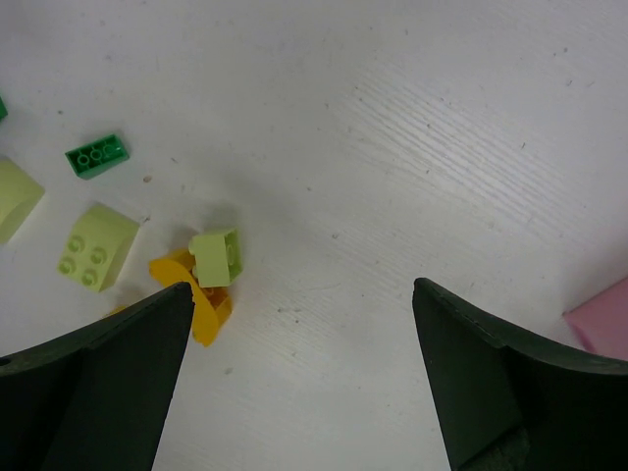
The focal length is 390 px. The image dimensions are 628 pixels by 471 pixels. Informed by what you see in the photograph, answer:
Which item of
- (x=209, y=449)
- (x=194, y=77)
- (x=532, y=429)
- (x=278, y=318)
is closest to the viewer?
(x=532, y=429)

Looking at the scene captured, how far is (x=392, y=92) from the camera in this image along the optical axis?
9.34 inches

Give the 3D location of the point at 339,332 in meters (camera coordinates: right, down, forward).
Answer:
(0.016, 0.064, 0.265)

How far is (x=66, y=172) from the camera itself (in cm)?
25.6

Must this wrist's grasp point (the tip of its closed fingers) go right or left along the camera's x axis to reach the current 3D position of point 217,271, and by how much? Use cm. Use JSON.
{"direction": "left", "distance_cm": 5.3}

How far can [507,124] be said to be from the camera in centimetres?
23.7

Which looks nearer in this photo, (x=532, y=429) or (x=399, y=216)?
(x=532, y=429)

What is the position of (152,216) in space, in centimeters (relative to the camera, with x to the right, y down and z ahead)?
(-10.9, -1.5, 25.8)

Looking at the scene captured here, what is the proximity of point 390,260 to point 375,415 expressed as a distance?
11.4 cm

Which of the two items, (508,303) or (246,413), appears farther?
(246,413)

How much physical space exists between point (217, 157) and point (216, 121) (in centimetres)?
2.3

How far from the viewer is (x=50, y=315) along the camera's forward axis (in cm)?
27.4

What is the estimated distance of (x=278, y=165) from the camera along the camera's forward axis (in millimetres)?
248

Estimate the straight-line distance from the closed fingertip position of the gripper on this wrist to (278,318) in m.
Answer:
0.124

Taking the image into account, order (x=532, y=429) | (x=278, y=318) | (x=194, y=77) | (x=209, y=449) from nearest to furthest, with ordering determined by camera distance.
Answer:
(x=532, y=429)
(x=194, y=77)
(x=278, y=318)
(x=209, y=449)

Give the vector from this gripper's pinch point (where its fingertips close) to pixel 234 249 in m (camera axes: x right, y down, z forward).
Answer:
(-0.047, -0.012, 0.100)

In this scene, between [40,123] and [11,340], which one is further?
[11,340]

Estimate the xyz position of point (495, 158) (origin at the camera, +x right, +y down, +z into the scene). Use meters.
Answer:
(0.112, -0.050, 0.241)

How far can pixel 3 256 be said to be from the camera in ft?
0.881

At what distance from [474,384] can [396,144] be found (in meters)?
0.178

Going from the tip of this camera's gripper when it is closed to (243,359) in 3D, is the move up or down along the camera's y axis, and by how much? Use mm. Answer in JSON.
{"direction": "down", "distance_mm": 66}

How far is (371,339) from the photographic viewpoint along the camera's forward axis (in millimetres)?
265

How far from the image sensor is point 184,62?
9.45 inches

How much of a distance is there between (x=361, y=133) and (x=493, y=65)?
0.290 ft

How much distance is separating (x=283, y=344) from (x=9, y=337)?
0.658ft

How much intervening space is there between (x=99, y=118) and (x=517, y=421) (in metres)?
0.274

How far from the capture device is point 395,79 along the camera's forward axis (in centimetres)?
23.6
